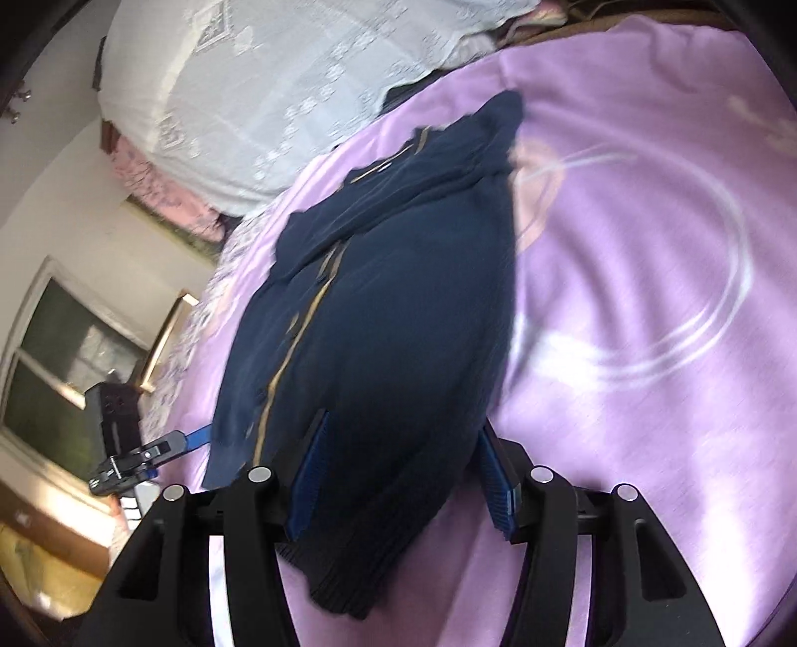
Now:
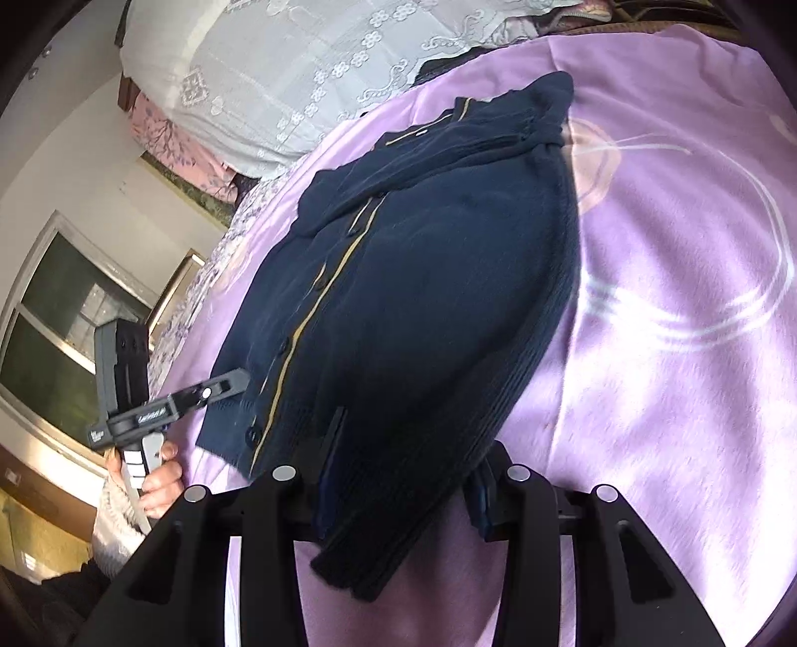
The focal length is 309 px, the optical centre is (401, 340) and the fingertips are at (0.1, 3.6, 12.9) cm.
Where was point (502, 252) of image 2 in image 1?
[443, 300]
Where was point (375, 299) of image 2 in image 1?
[336, 351]
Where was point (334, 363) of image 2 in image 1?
[306, 411]
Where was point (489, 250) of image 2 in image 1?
[432, 299]
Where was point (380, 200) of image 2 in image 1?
[345, 244]
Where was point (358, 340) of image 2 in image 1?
[325, 392]
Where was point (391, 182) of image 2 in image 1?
[353, 225]
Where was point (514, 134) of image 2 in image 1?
[461, 168]
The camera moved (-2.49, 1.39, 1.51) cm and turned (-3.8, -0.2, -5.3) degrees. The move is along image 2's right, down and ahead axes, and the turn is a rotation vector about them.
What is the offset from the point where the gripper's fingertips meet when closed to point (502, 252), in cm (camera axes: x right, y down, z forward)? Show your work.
Same point in image 1: (443, 300)
Lens distortion: too large to triangulate
Depth by eye ≈ 14.2 cm
Right of the camera ≈ 5.0 cm
Down from the camera ≈ -4.4 cm
From the fingertips = (right, down, depth) - fingertips = (5.0, -4.4, 14.2) - (0.1, 3.6, 12.9) = (4.9, -8.0, 1.3) cm
If I closed now, would that point be between the fingertips? no
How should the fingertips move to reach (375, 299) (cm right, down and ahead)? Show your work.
Same point in image 1: (336, 351)
Lens distortion: small
With the camera's turn undone = (336, 351) rotated by (3.8, 0.2, 5.3) degrees = (337, 325)
Parallax in x = 337 - 375 = -38 px
Pixels from centre = 337 - 401 = -64 px
Depth = (focal length × move right - pixels from centre × move ahead) / parallax = (309 × (-2.49) - (-64) × 1.51) / (-38) = (-769.41 - (-96.64)) / (-38) = -672.77 / (-38) = 17.7 cm
Right of the camera = (x - centre x) × depth / focal length = (375 - 401) × 17.7 / 309 = -1.5 cm
Down from the camera = (y - centre y) × depth / focal length = (299 - 340) × 17.7 / 309 = -2.3 cm
From the fingertips = (right, down, depth) - fingertips = (-1.5, -2.3, 17.7) - (0.1, 3.6, 12.9) = (-1.6, -5.9, 4.8) cm
If I closed now, would that point be between the fingertips? no
